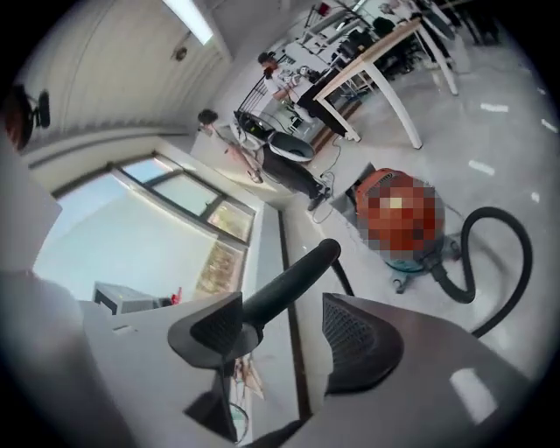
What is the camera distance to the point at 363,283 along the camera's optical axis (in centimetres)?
61.8

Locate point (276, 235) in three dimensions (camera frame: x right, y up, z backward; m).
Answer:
(-0.055, -0.093, -1.605)

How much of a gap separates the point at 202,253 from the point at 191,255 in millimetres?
120

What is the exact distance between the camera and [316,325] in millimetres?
709

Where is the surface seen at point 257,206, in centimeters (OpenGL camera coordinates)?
(-39.1, 36.5, -222.3)

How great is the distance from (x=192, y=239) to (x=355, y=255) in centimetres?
145.6

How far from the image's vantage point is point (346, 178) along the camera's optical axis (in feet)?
3.930

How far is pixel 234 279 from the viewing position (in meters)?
1.203

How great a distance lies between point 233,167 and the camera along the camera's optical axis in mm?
1814

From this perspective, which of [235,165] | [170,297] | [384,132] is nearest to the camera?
[170,297]

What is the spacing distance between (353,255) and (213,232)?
1378 millimetres

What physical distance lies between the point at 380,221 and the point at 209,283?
4.101 ft

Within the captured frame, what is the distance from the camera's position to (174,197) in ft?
4.476

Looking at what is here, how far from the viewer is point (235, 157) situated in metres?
1.079

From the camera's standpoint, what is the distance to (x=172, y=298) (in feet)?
1.953

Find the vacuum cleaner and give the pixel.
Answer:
(402, 218)

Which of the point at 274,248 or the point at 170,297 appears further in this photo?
the point at 274,248

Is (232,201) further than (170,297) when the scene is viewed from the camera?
Yes
